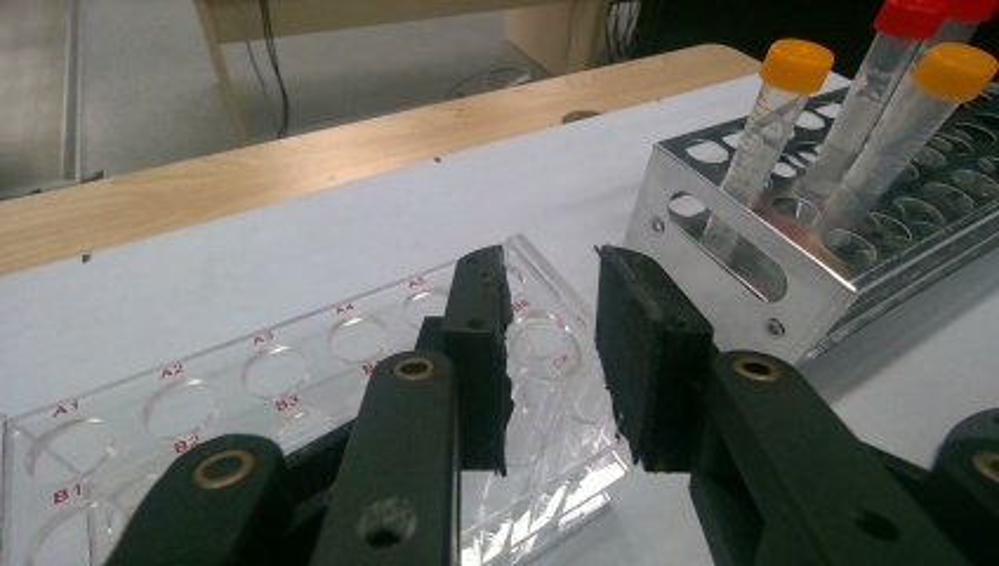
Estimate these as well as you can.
[request] Edge to edge, how wide is the orange cap at x=795, y=67?
[reply] Around 2.0 cm.
[request] What's the z-distance of the orange cap at x=795, y=67 from the camera?
[reply] Around 17.1 cm.
